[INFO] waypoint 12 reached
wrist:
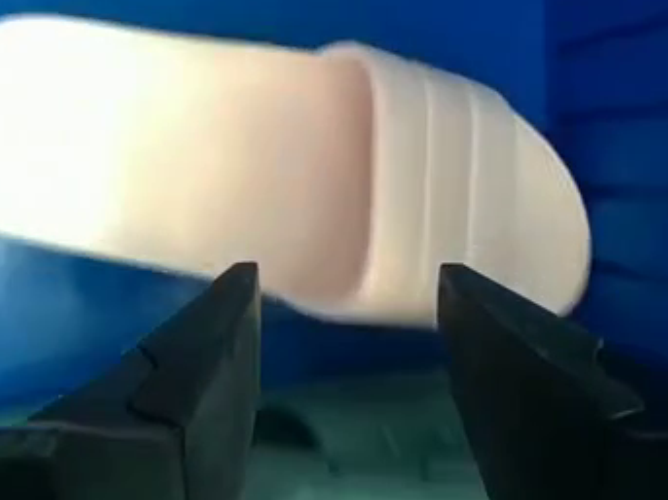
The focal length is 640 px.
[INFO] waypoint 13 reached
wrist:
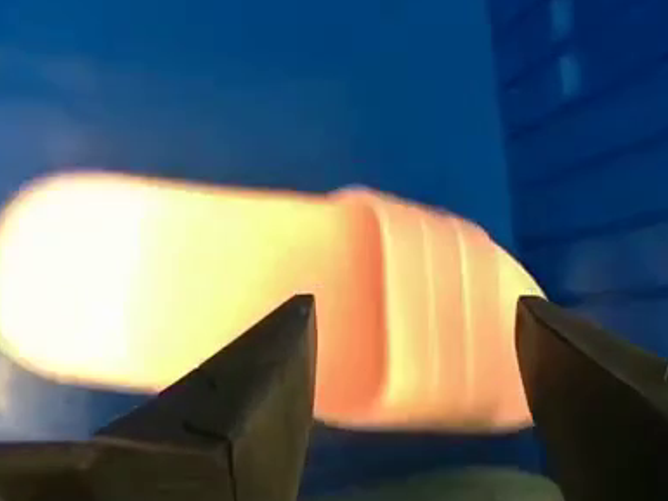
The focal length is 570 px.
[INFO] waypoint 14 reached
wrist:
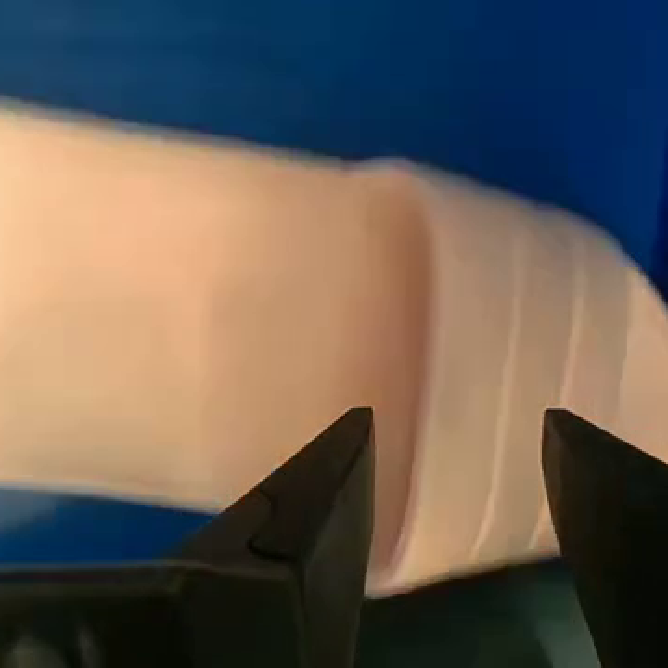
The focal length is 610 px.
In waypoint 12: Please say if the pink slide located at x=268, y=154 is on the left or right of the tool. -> left
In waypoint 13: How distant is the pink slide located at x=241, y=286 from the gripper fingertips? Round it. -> roughly 13 centimetres
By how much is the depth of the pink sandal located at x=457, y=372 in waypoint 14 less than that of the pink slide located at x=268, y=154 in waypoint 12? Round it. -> 10 centimetres
